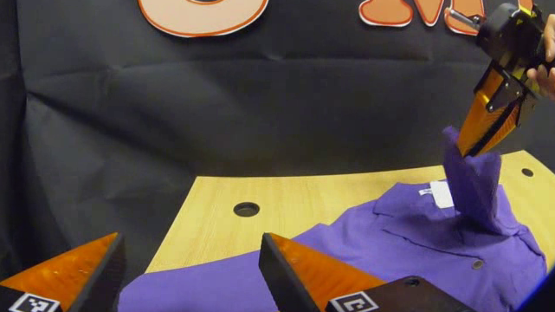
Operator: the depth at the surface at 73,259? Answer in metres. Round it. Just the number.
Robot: 0.10
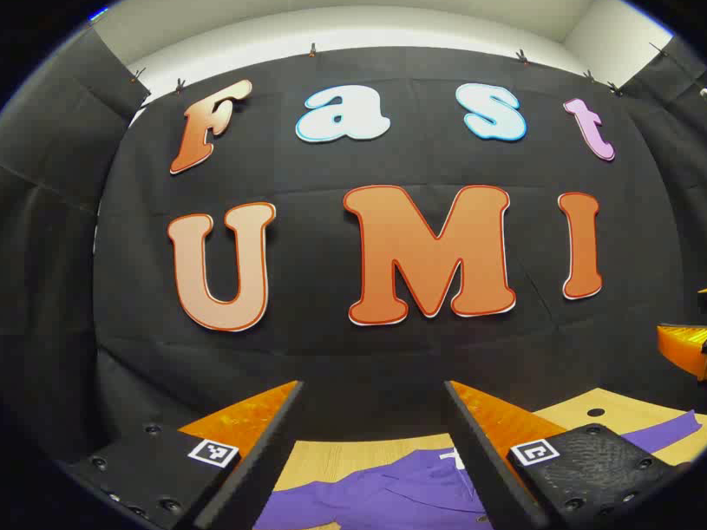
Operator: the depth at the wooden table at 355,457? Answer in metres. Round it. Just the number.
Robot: 0.58
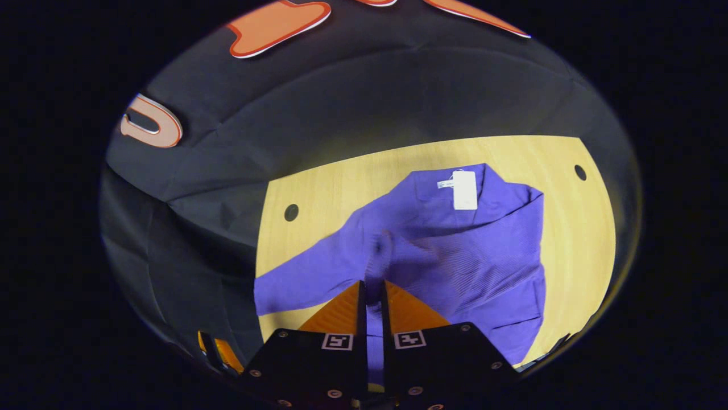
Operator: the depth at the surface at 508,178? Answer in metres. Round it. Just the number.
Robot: 0.32
